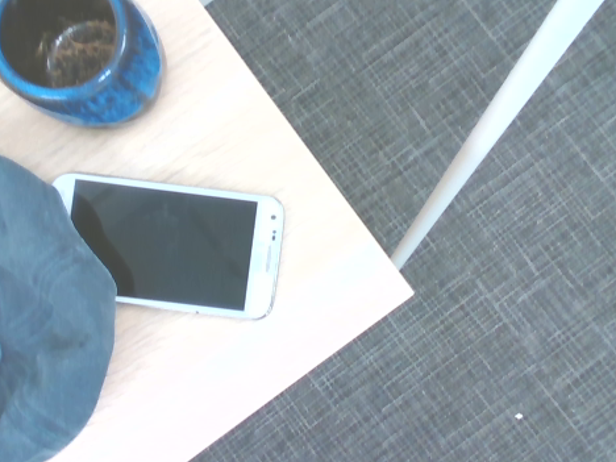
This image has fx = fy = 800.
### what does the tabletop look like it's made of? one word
Wood

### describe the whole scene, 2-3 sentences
The corner of a light table is seen from above, with a white phone lying screen up and a glossy blue pot with something brown inside near the top left. A smooth blue-grey object comes in from the left edge and covers part of the phone. Beyond the table there's a grey patterned floor, with a pale pole slanting up to the top right.

### How long would a straight line from the white phone at (177, 242) to the surface at (549, 91) be? In cm, please.
approx. 85.2 centimetres

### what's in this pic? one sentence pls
A white phone with a dark screen lies on the corner of a pale table, with a glossy blue pot and a smooth blue-grey object at the left edge of the view.

### which of the surface at (361, 225) and the surface at (512, 40) does the camera see from farther away
the surface at (512, 40)

